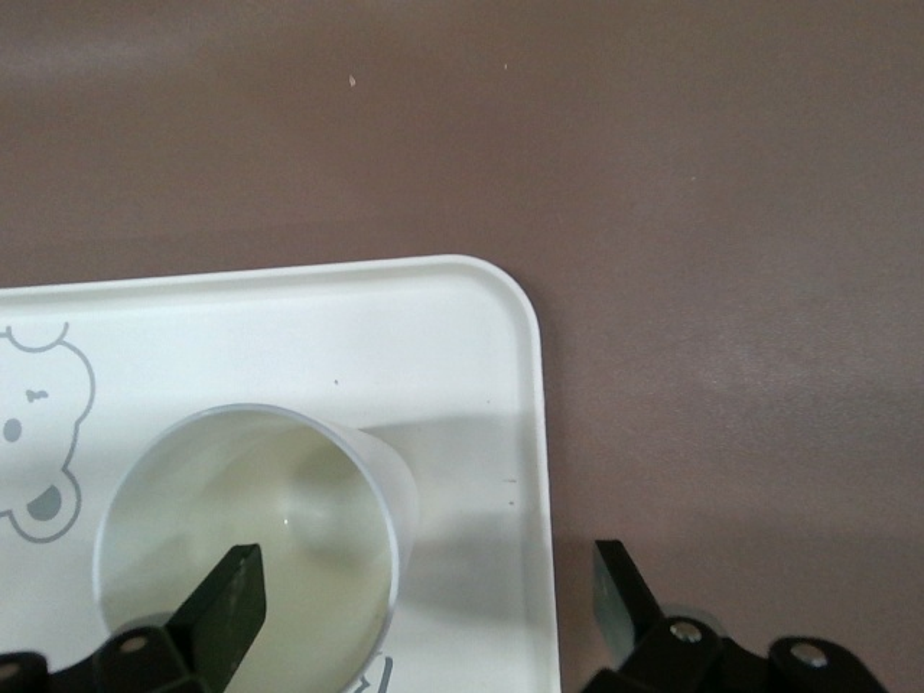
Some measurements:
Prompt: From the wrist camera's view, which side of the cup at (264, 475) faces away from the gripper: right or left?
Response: left

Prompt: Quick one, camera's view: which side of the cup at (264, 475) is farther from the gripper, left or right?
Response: left

